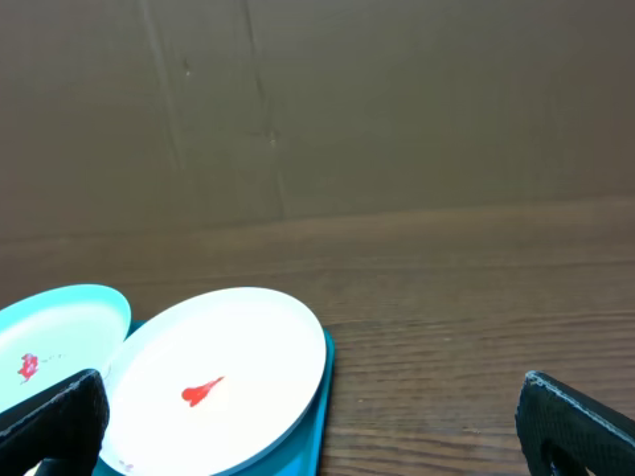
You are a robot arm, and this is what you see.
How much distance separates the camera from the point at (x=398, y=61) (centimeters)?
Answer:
Around 53.1 centimeters.
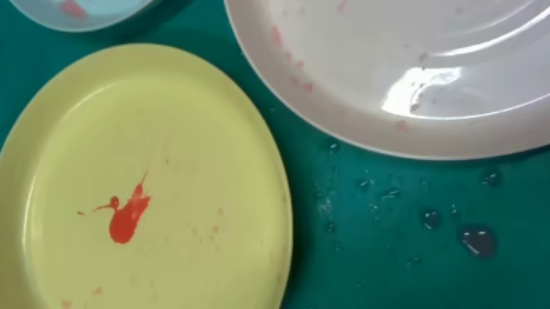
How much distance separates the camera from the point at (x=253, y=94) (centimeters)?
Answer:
Around 22.2 centimeters.
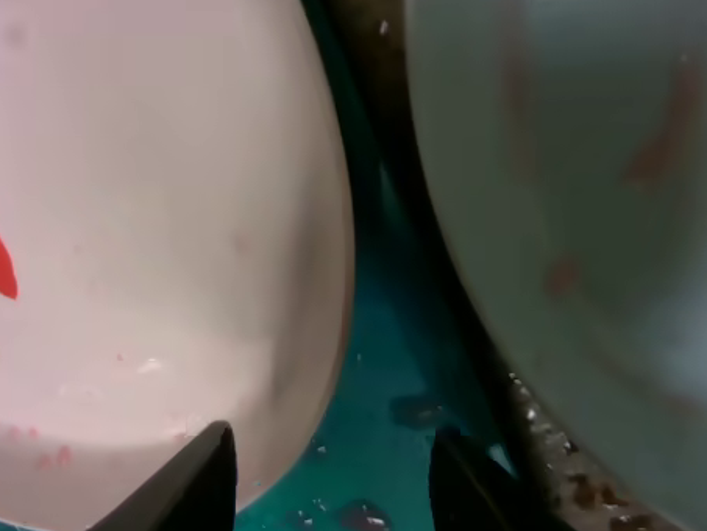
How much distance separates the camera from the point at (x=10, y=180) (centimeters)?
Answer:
Around 10.6 centimeters.
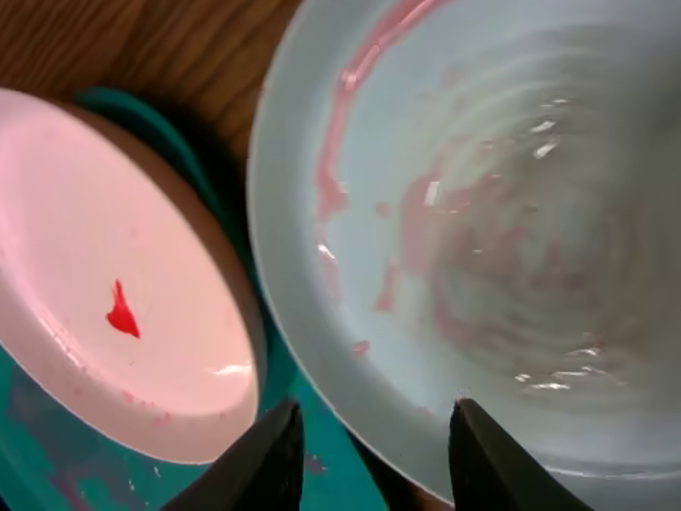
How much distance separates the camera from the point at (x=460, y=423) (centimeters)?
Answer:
Around 8.4 centimeters.
